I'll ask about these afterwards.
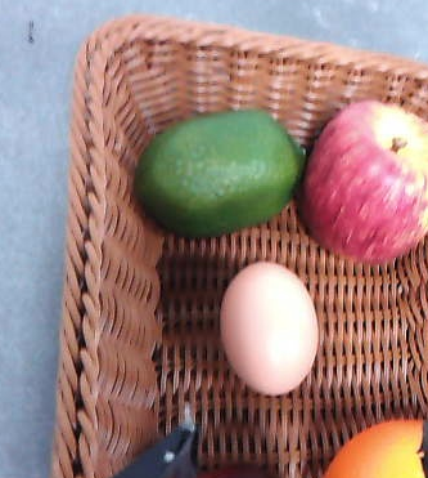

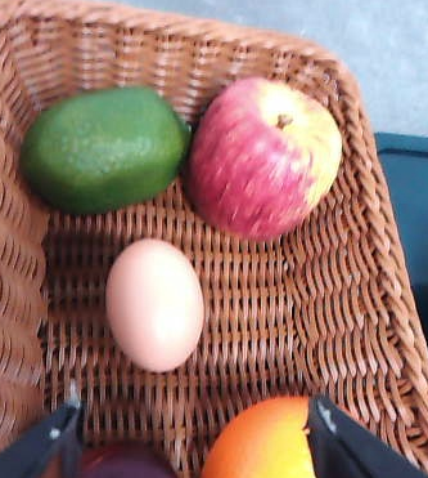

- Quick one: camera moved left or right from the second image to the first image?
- Left.
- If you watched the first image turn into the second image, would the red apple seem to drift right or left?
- Left.
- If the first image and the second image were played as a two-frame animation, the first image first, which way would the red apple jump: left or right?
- Left.
